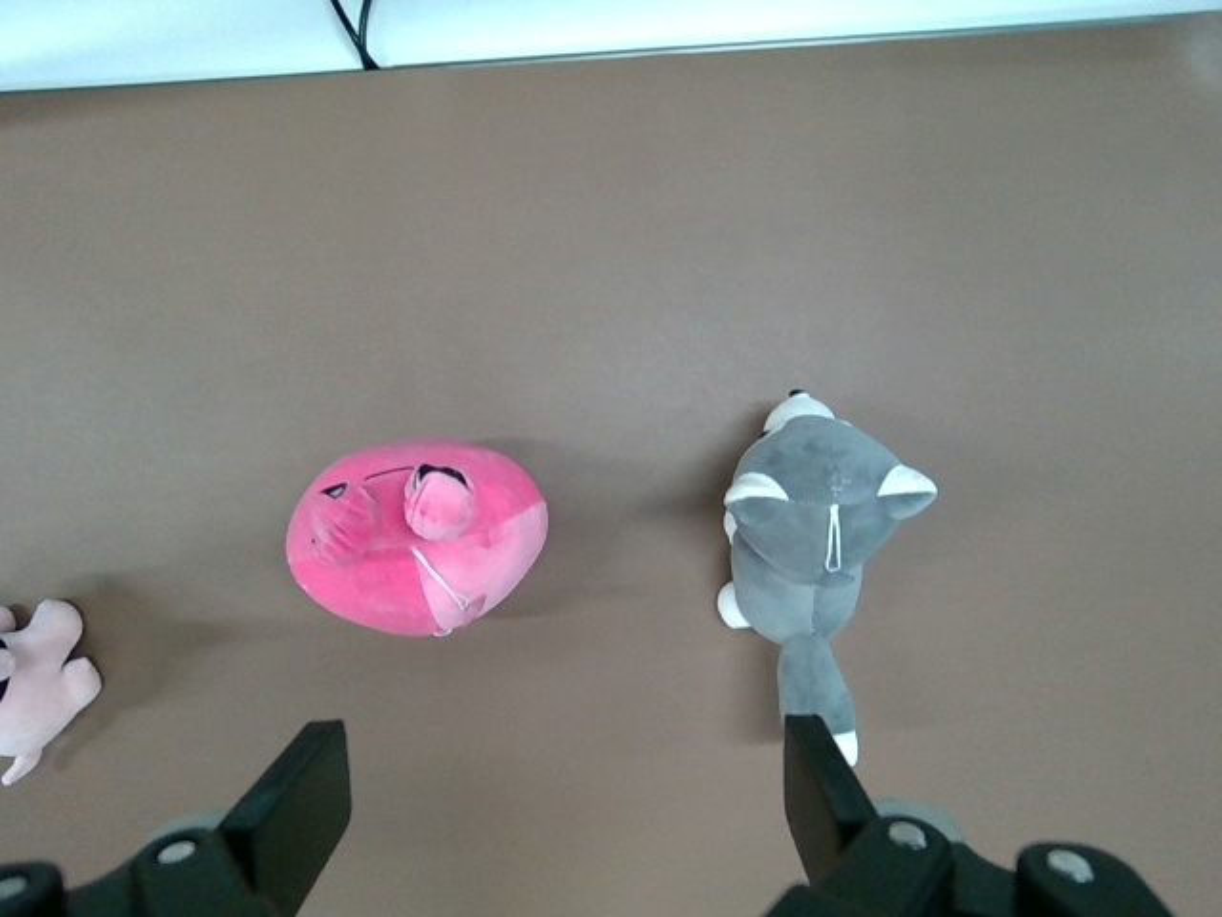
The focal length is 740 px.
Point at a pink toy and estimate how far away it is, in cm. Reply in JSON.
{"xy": [413, 535], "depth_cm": 47.7}
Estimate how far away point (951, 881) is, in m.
0.097
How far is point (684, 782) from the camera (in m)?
0.644
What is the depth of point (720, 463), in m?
0.632
